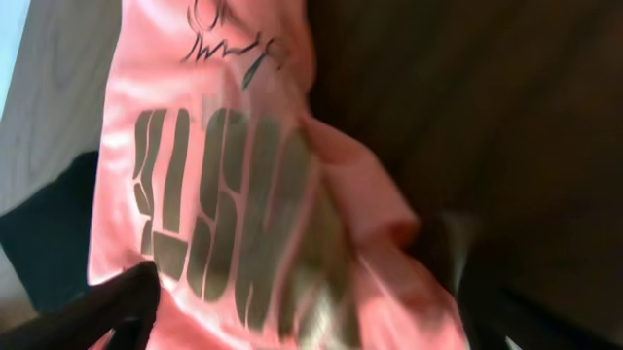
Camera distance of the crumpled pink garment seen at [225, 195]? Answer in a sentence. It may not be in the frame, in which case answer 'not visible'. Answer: The depth of the crumpled pink garment seen at [225, 195] is 9.8 centimetres.
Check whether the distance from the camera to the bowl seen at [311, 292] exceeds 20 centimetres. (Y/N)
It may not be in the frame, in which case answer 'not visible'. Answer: not visible
